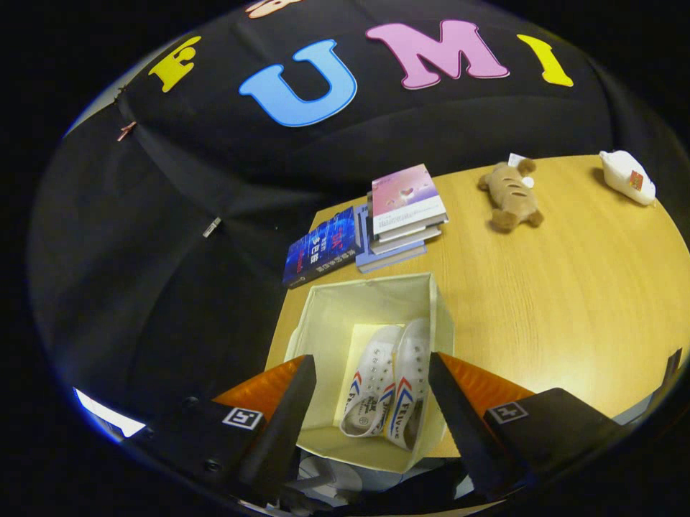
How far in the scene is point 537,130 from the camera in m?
0.443

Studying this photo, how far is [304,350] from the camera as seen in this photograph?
32.1cm

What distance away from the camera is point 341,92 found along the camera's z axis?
19.97 inches

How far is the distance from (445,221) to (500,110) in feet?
1.594

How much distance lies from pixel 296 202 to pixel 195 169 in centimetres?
48.9

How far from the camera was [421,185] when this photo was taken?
1.741 ft

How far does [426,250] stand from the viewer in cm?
52.2

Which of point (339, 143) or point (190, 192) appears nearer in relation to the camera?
point (339, 143)

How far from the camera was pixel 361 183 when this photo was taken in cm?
80.4

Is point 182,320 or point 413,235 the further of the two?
point 182,320

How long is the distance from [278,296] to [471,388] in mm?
1079

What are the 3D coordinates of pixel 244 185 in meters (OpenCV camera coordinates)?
(-0.423, -0.344, 0.872)

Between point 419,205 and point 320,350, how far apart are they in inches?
15.37

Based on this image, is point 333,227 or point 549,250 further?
point 333,227

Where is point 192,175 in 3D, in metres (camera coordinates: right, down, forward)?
(-0.646, -0.396, 0.772)

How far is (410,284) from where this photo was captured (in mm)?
300

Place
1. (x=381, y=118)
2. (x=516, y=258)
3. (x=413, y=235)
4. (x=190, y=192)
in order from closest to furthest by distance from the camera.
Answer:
(x=516, y=258)
(x=413, y=235)
(x=381, y=118)
(x=190, y=192)

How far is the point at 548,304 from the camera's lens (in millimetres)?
288

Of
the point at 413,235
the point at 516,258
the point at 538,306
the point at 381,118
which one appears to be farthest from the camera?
the point at 381,118

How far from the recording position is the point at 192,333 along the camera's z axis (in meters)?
0.712

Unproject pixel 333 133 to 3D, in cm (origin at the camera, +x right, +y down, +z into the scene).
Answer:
(-4.7, -44.7, 64.3)

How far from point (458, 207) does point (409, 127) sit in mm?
316

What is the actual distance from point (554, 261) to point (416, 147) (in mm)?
544
